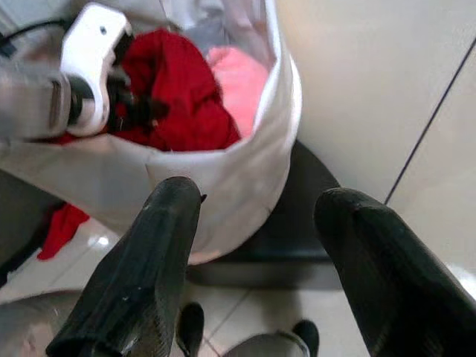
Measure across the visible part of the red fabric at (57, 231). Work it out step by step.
Physical size ≈ 6.7 cm
Endpoints: (50, 226), (68, 241)
Apparent size = √((68 - 50)² + (241 - 226)²) = 23 px
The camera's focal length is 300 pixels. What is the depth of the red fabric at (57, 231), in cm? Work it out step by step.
Depth = focal length · physical size / apparent size = 300 · 6.7 / 23 = 87.4 cm
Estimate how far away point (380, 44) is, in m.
0.325
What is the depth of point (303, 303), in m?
0.655
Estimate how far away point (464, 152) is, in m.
0.340
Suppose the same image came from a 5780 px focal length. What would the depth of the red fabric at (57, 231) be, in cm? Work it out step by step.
Depth = focal length · physical size / apparent size = 5780 · 6.7 / 23 = 1683.7 cm
